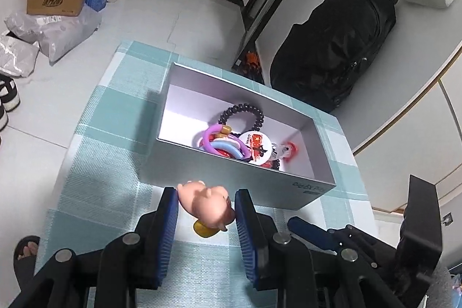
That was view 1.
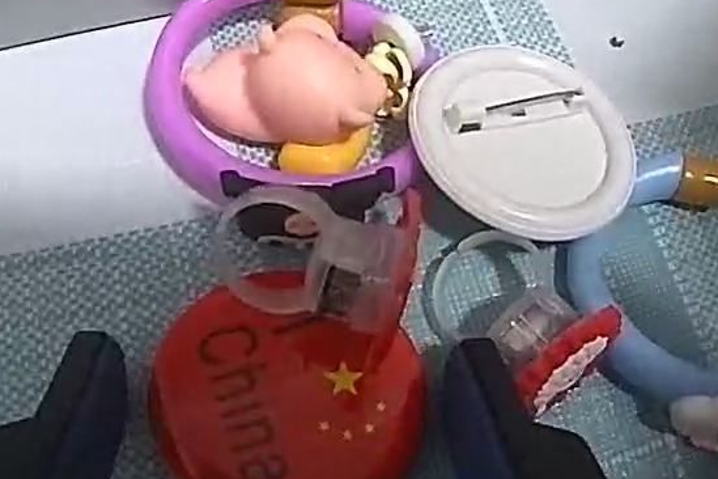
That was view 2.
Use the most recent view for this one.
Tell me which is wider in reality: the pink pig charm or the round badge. the round badge
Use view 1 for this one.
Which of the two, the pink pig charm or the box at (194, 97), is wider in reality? the box
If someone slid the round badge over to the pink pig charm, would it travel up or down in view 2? up
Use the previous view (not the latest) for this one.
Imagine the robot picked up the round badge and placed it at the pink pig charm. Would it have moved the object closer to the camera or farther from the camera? closer
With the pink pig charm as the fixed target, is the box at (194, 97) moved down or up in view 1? down
